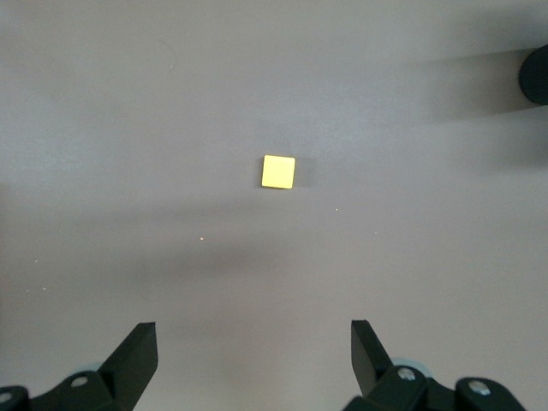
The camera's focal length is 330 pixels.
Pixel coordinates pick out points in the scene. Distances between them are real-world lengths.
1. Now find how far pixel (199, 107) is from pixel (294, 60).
The estimated distance from pixel (199, 107) to pixel (294, 60) is 179mm.
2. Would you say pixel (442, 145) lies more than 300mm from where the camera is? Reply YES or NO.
YES
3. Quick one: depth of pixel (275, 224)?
In camera coordinates, pixel (275, 224) has a depth of 592mm.
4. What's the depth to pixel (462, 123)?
The z-distance from the camera to pixel (462, 123) is 561mm.
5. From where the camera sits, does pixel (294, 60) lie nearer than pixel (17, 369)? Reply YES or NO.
YES
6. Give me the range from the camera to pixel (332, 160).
The z-distance from the camera to pixel (332, 160) is 575mm.
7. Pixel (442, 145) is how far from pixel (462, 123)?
The Euclidean distance from pixel (462, 123) to pixel (442, 145) measures 49mm.
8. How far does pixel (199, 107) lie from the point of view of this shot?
Pixel (199, 107) lies at roughly 566mm from the camera.
